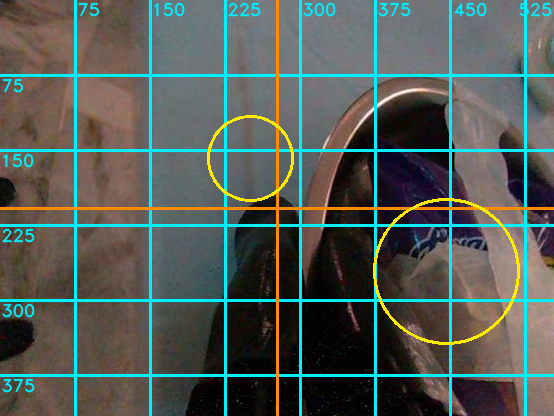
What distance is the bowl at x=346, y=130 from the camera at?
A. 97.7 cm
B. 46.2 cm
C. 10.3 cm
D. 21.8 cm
C.
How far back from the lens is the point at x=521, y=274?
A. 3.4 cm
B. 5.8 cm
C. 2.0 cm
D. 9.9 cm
D.
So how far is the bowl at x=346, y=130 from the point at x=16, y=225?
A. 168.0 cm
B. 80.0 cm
B.
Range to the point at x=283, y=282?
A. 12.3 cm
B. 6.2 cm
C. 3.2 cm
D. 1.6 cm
B.
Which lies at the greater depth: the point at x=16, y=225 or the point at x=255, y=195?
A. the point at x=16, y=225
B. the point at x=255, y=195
A.
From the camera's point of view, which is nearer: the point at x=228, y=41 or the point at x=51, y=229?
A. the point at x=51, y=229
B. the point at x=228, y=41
B.
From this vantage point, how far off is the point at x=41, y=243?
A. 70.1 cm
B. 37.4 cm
A.
